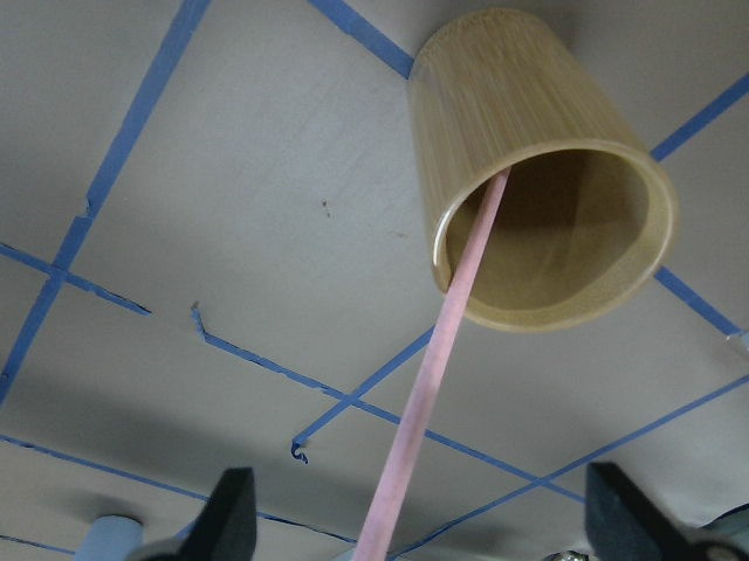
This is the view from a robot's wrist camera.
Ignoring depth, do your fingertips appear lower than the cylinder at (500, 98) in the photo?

Yes.

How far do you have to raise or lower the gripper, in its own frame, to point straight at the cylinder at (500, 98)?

Up 11.6 cm.

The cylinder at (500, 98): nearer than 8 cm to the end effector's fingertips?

No.

